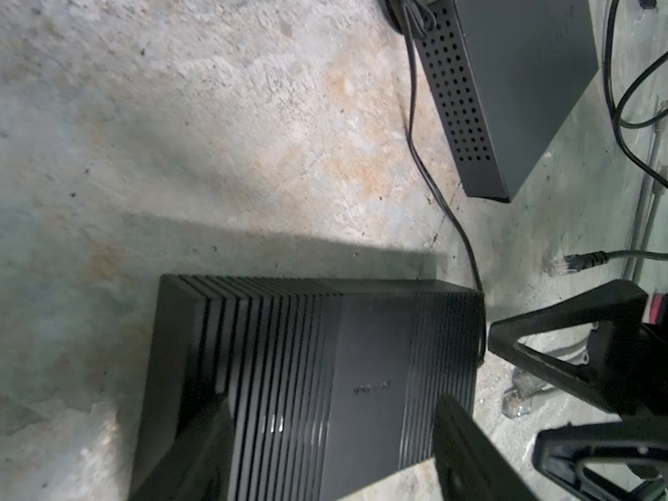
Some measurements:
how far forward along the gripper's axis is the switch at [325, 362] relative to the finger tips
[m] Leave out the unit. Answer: 0.023
